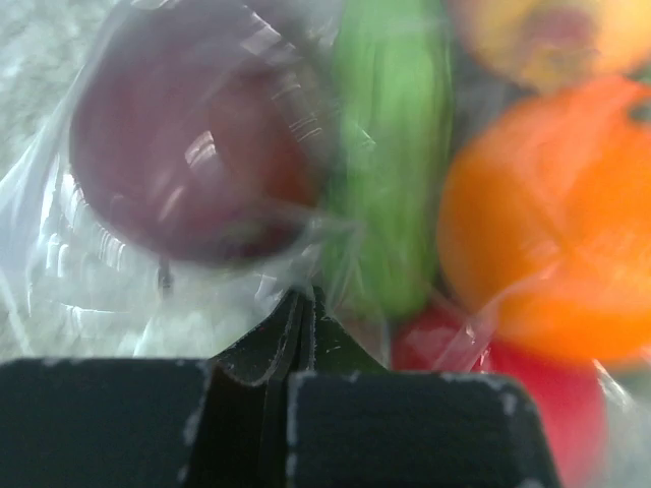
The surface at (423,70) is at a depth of 13.2 cm.
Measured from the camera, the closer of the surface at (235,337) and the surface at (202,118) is the surface at (202,118).
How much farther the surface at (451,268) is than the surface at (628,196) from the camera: 2.7 cm.
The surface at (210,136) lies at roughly 15.7 cm from the camera.
